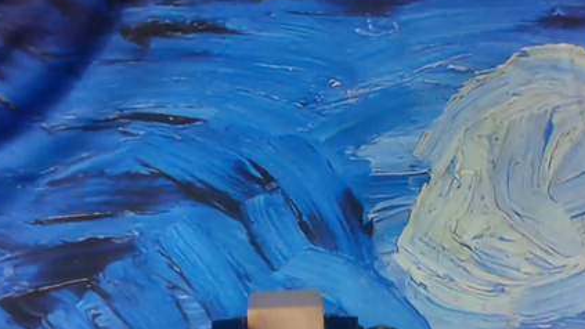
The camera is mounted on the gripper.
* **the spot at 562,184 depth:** 34.6 centimetres
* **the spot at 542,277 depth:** 34.9 centimetres
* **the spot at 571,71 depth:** 34.2 centimetres
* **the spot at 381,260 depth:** 34.7 centimetres
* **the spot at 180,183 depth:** 34.3 centimetres
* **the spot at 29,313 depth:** 34.6 centimetres
